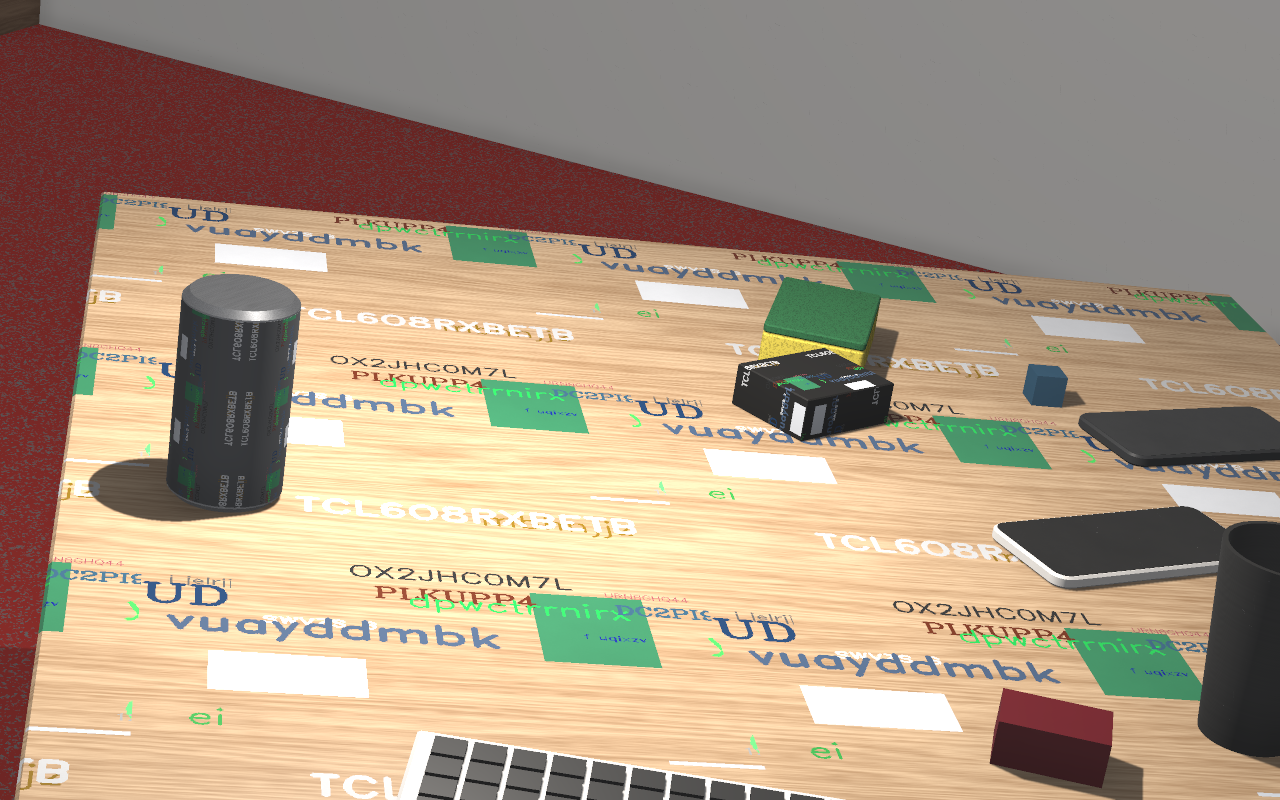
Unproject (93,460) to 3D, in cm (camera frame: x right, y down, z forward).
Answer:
(-31.6, 3.5, 151.3)

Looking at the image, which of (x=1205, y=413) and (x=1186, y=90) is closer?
(x=1205, y=413)

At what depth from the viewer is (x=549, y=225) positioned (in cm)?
473.0

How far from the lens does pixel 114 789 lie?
118.9cm

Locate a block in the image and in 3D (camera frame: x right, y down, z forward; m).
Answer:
(1045, 385), at (0.282, -0.010, 1.816)

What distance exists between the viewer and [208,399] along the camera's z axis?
4.744 ft

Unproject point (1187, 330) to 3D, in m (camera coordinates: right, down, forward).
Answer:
(0.424, -0.054, 2.023)

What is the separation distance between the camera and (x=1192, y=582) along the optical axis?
62.17 inches

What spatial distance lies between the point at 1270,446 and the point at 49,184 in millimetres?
3138

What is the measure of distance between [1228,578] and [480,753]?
1.337 feet

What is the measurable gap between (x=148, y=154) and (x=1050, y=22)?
5.415ft

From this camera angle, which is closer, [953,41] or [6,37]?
[953,41]

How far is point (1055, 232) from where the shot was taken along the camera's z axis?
4795 mm

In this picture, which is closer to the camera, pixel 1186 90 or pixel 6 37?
pixel 1186 90

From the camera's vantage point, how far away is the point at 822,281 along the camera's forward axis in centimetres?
200.5

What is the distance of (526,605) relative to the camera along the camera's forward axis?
55.96 inches

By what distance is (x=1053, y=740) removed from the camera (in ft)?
4.332

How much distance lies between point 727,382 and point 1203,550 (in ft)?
1.147
